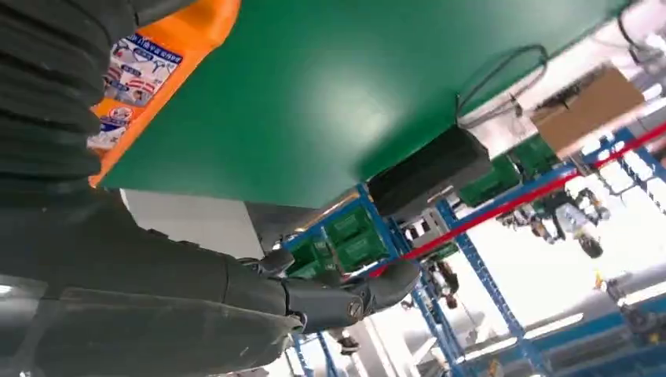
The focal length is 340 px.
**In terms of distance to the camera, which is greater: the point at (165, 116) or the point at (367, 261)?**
the point at (367, 261)

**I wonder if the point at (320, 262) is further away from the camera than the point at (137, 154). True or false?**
true

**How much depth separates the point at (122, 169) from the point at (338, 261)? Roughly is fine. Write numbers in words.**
sixty-three inches

